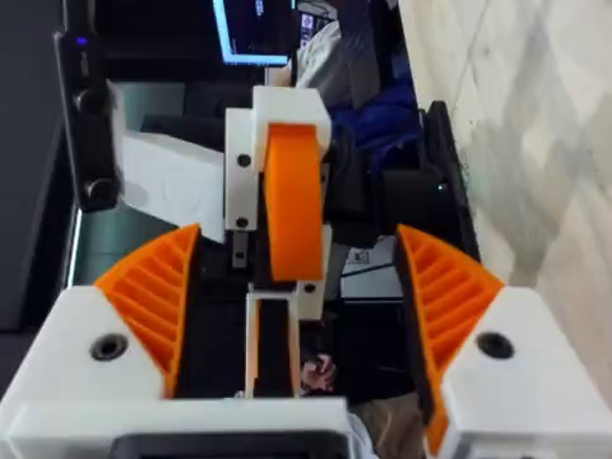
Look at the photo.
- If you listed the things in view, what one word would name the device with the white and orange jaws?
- Gripper
- Which is further into the scene, point (x=524, y=333) or point (x=167, y=147)? Reply in plain English.
- The more distant is point (x=167, y=147).
- What's the front-to-back distance from the black bar at (x=87, y=121) to point (x=27, y=135), relative to the camera in millimetres? Reply in plain English.
- Depth difference is 2032 mm.
- Compute the depth of point (x=541, y=106) in camera coordinates. I need it in millimetres. Reply in plain English.
- Close to 296 mm.
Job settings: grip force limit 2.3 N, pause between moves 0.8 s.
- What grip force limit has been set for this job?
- The grip force limit is set to 2.3 N.
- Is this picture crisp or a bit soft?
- It is a bit soft, with fine details blurred.
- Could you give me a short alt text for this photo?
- Robot gripper parts in white and orange in front of a dark, cluttered background beside a pale surface.
